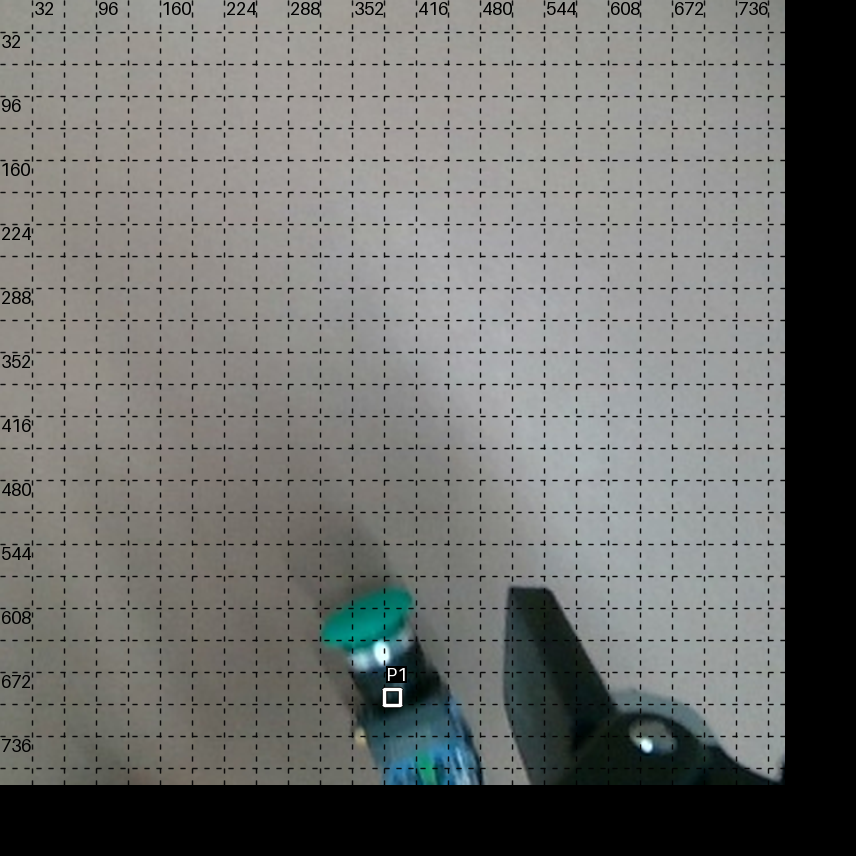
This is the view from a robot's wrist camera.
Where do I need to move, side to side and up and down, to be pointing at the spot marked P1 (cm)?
4.2 right, 11.2 down

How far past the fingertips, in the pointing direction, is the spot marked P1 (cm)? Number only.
15.3

